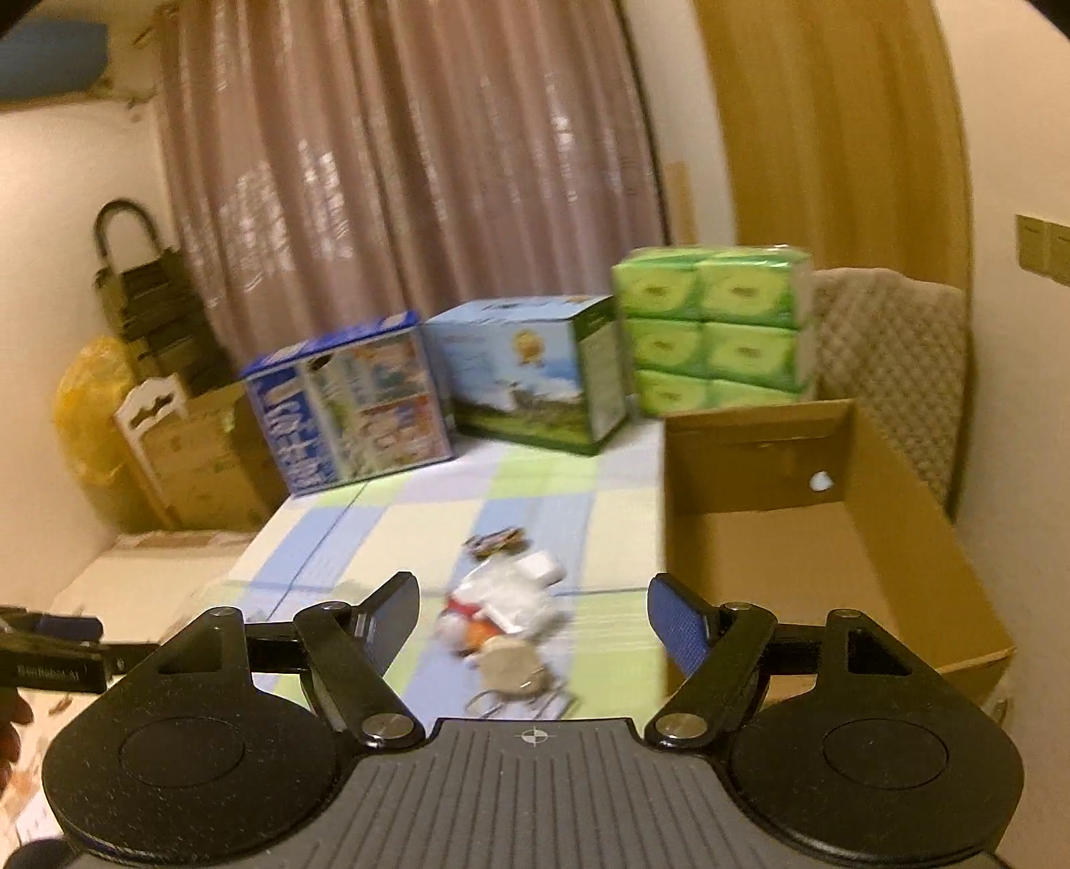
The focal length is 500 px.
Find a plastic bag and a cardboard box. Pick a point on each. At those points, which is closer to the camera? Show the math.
Plastic bag: at (105, 472), depth: about 122.5 cm
Cardboard box: at (533, 369), depth: about 67.4 cm
Compare the depths: 67.4 < 122.5
Answer: cardboard box
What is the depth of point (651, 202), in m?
1.364
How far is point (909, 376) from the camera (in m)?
0.674
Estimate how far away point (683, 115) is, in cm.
81.0
